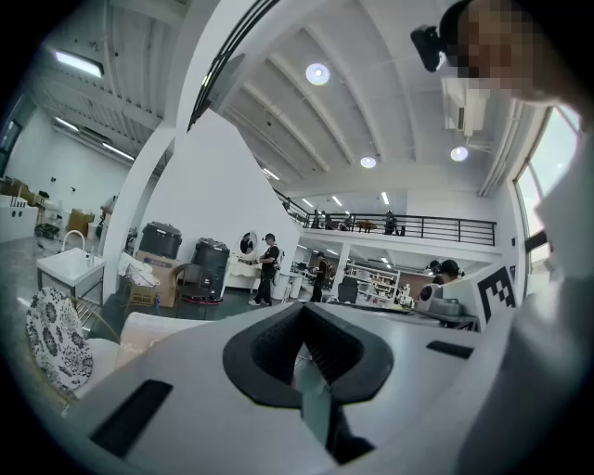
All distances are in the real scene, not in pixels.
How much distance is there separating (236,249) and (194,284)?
1430 mm

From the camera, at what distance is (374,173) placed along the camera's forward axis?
5.69 meters

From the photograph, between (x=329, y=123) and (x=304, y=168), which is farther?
(x=304, y=168)

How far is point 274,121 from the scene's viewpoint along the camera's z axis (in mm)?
4830

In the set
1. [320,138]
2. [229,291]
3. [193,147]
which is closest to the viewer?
[193,147]

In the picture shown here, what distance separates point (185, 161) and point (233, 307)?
288.0cm

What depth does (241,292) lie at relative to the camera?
3.18 meters

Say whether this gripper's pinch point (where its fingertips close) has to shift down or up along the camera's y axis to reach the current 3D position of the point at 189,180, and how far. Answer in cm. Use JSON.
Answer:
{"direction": "up", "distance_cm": 110.4}

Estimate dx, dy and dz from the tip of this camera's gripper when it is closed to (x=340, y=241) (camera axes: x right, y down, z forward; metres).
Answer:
(1.681, 0.189, 5.521)

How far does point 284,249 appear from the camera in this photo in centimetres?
424.5

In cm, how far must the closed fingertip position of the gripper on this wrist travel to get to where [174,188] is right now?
307.8

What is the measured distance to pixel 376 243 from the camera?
468.7cm

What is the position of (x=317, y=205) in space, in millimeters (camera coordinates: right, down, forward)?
(1308, -2114, 9570)

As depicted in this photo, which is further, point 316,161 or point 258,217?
point 316,161

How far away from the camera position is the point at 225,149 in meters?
2.54

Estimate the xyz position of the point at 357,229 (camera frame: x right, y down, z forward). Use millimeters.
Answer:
(2655, -281, 6065)

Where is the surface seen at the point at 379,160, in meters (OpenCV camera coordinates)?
(3.479, -3.304, 5.186)

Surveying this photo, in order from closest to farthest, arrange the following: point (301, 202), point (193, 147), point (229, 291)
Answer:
point (193, 147) → point (229, 291) → point (301, 202)

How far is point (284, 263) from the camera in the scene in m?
4.32

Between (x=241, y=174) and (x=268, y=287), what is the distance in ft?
8.73

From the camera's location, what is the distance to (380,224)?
5.30 meters

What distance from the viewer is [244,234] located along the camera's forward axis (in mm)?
3204

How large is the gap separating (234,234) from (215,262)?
1054mm

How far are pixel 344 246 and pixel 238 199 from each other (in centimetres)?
419.9

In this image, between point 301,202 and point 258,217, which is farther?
point 301,202

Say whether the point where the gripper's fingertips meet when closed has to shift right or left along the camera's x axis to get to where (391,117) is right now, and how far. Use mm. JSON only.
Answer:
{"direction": "right", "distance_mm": 3023}

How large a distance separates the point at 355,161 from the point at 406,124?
9.715 feet
